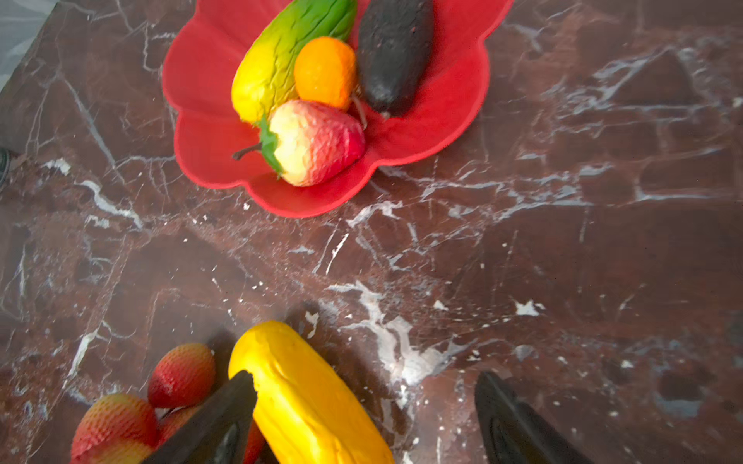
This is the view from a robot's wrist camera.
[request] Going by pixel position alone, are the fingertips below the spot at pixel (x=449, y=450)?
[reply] No.
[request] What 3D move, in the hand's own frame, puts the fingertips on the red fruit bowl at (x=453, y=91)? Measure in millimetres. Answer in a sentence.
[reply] I'd say 59 millimetres to the right, 88 millimetres up and 119 millimetres forward.
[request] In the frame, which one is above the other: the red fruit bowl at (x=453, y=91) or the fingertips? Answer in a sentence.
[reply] In the frame, the red fruit bowl at (x=453, y=91) is above the fingertips.
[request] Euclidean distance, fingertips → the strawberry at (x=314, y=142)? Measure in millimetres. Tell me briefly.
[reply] Estimated at 124 millimetres.
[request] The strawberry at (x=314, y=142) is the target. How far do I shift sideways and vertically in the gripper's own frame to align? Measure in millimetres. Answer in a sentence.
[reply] In the gripper's own frame, pointing the fingers straight at the strawberry at (x=314, y=142) calls for a shift of 27 millimetres to the left and 62 millimetres up.
